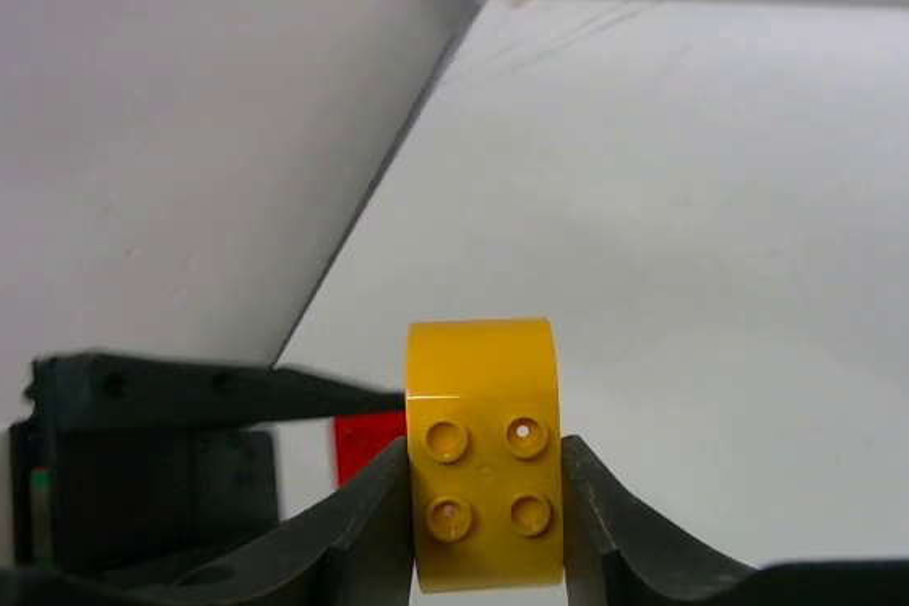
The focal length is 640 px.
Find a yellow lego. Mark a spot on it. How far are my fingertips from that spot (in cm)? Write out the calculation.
Where the fingertips would meet: pixel (492, 450), depth ≈ 14.9 cm
Yellow lego: pixel (484, 434), depth ≈ 13.1 cm
Forward = object depth − fingertip depth = 13.1 − 14.9 = -1.8 cm
Right of the fingertips ≈ -0.1 cm
Down from the fingertips ≈ -0.5 cm
Distance = √(forward² + right² + down²) = √((-1.8)² + (-0.1)² + (-0.5)²) = 1.9 cm
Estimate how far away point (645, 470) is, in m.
0.444
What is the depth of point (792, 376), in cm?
40.6
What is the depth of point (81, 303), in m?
0.652
